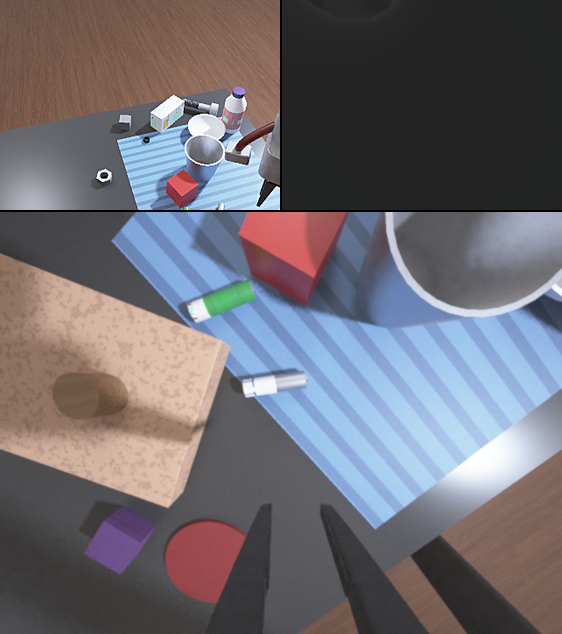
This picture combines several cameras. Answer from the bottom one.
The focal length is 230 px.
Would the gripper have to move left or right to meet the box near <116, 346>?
left
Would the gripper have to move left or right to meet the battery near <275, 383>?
left
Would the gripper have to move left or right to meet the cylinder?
left
